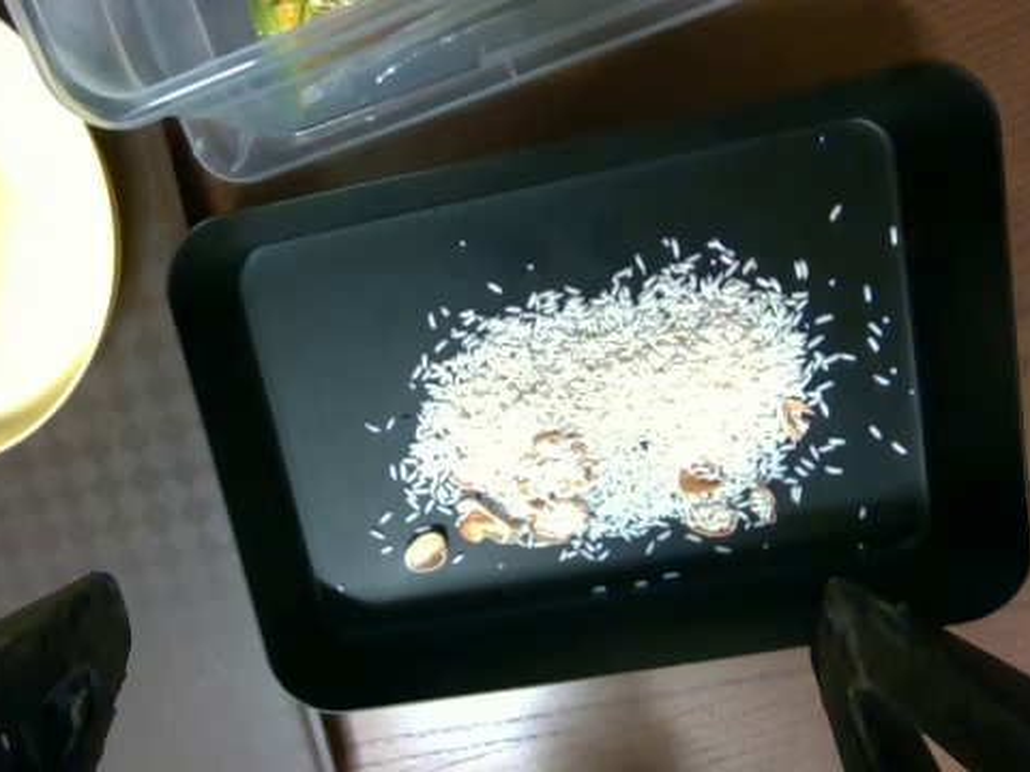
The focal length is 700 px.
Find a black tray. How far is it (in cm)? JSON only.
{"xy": [312, 277], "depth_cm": 27.0}
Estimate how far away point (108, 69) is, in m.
0.176
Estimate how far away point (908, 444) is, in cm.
26.5
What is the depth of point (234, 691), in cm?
30.4
